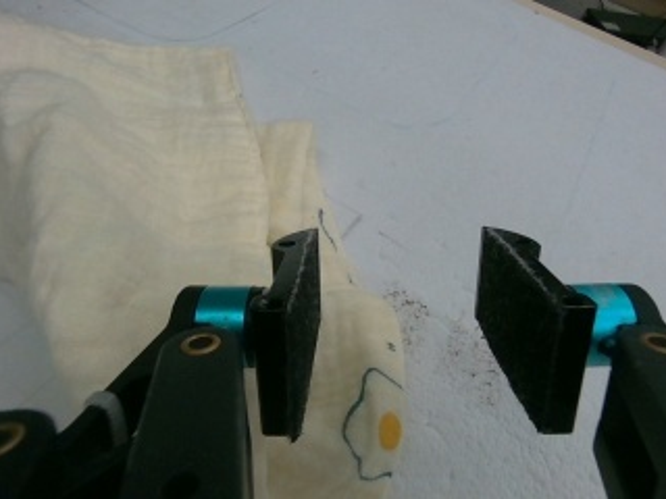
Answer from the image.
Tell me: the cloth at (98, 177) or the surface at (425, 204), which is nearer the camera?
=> The cloth at (98, 177)
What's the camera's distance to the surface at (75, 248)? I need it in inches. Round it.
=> 5 in
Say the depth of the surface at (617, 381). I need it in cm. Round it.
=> 6 cm
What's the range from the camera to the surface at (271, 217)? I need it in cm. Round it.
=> 17 cm
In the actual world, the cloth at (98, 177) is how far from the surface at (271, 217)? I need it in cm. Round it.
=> 6 cm
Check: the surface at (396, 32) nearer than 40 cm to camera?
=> Yes
